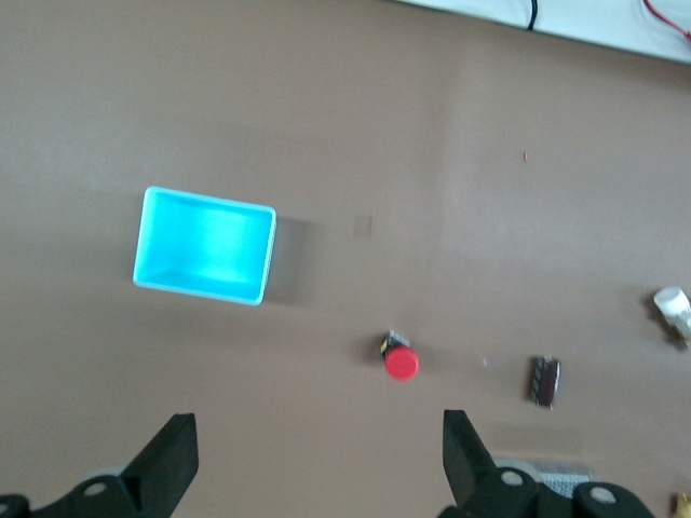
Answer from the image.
Estimate the camera's range to point column 316, row 493.
=> 56.1 cm
Point column 123, row 479 is how far from the camera?
=> 11.1 cm
Where along the depth axis is point column 164, row 282, counting from the camera?
=> 47.7 cm
Distance of point column 76, row 477 relative to point column 662, row 381?
=> 79.9 cm
What distance is point column 551, row 454 from the camera at?
=> 57.3 cm
What's the camera's distance to point column 390, row 44?
=> 52.3 cm
Camera-to-point column 662, row 381 range?
=> 57.4 cm
Not the pixel distance, the real one: how far is point column 123, row 479 from point column 316, row 493?
=> 51.6 cm
